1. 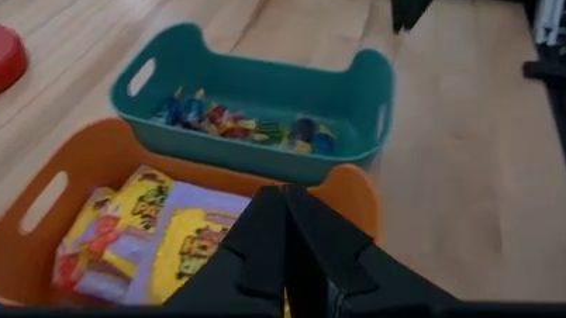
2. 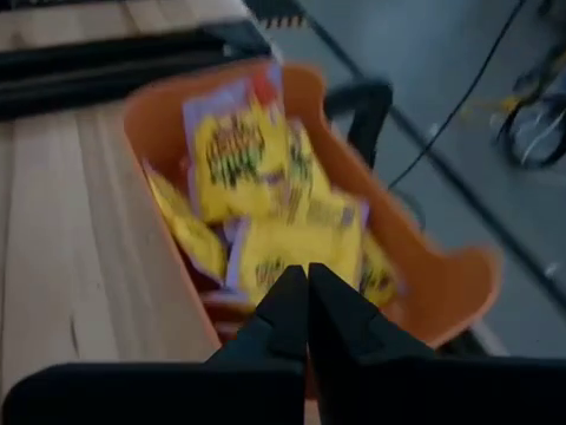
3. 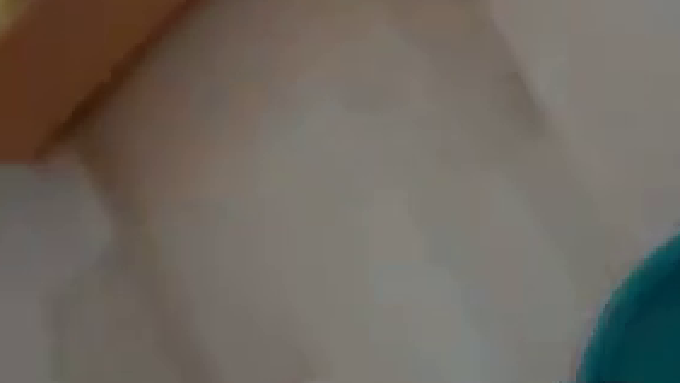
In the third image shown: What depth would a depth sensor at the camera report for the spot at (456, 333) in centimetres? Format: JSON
{"value_cm": 20.3}
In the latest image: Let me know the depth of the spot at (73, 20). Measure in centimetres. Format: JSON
{"value_cm": 24.0}
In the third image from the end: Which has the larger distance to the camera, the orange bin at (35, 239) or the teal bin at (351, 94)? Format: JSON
{"value": "teal bin"}
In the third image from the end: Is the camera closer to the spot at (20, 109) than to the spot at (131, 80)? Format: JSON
{"value": false}
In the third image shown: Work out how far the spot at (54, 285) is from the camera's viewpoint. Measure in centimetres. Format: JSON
{"value_cm": 28.8}
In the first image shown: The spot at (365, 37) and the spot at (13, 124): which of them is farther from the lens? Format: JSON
{"value": "spot at (365, 37)"}
